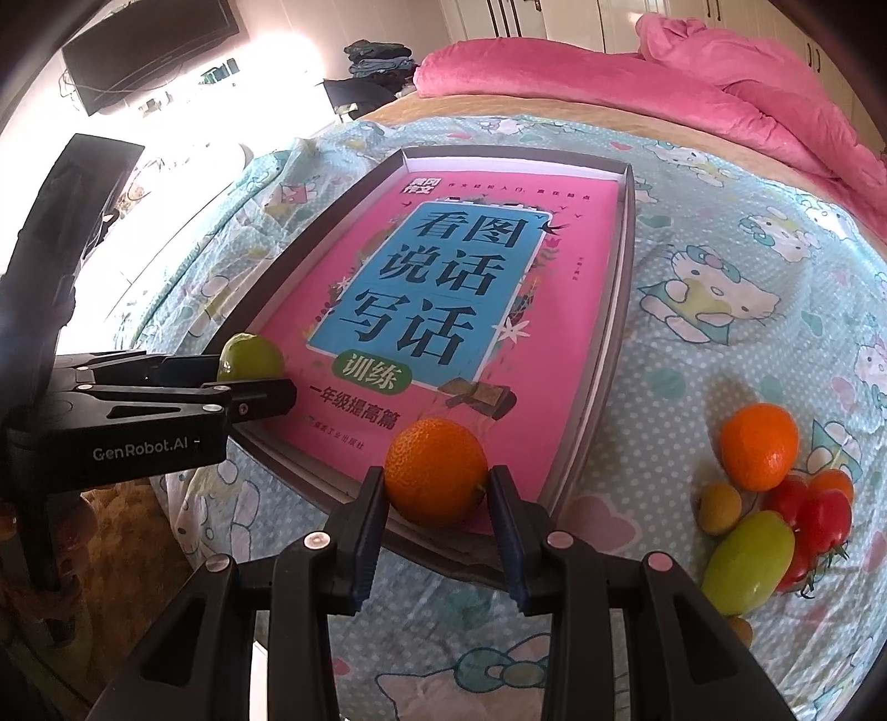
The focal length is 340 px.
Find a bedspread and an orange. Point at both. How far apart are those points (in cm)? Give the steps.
Bedspread: at (720, 344), depth ≈ 14.7 cm
Orange: at (434, 470), depth ≈ 10.3 cm
Difference in the image plane ≈ 17.3 cm
Depth difference = 14.7 − 10.3 = 4.4 cm
Straight-line distance = √(difference in the image plane² + depth difference²) = √(17.3² + 4.4²) = 17.9 cm
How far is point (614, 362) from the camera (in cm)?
12.5
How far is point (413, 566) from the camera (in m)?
0.131
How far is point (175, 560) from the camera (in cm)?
16.1
